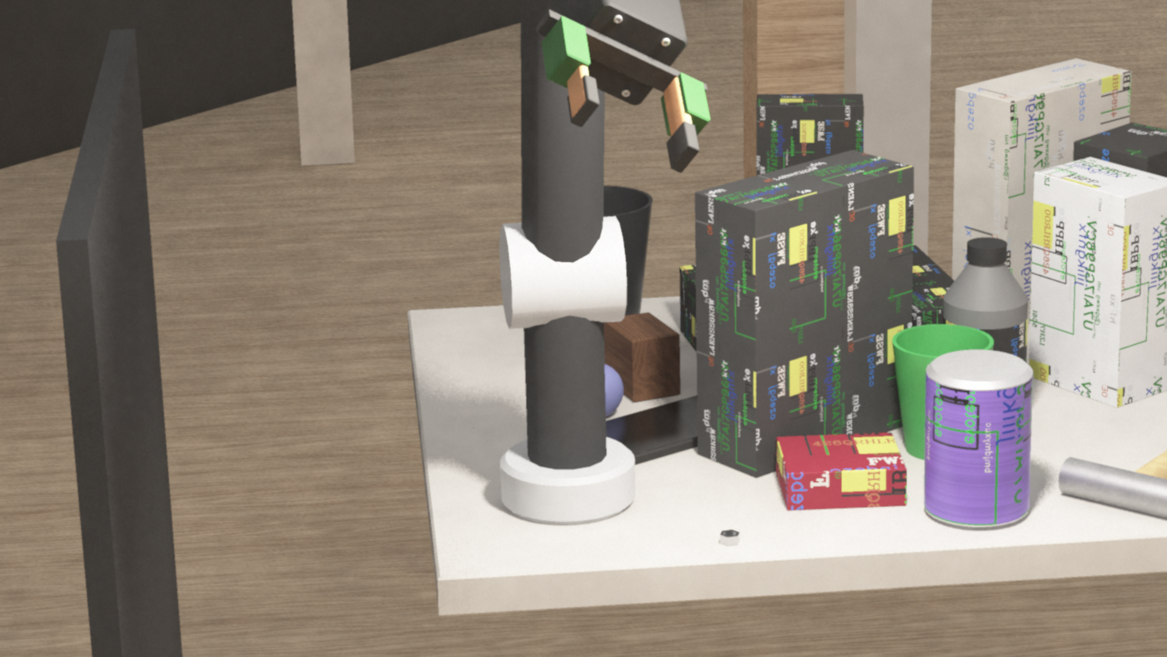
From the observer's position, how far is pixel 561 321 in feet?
6.674

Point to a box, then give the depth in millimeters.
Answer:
(1099, 281), 2241 millimeters

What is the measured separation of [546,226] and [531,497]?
0.199 meters

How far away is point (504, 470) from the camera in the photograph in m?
2.082

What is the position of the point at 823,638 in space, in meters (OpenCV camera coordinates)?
(0.289, 0.372, 3.512)

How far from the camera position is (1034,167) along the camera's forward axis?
7.888ft

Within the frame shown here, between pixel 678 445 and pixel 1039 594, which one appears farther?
pixel 1039 594

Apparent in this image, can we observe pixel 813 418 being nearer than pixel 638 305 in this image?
Yes

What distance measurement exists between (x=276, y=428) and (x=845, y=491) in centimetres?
223.0

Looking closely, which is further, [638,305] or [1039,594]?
[1039,594]

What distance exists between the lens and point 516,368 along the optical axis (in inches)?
93.44

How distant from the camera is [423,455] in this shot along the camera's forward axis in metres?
2.220

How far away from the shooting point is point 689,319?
7.909ft

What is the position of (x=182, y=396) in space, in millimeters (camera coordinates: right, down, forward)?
(-598, 101, 4353)

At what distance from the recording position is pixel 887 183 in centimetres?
215.3

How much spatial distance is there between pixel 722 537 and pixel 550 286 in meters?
0.211

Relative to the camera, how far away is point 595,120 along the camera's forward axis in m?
1.971

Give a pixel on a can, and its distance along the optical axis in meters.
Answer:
[978,438], 2.014 meters

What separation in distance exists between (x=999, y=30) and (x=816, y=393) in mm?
4377
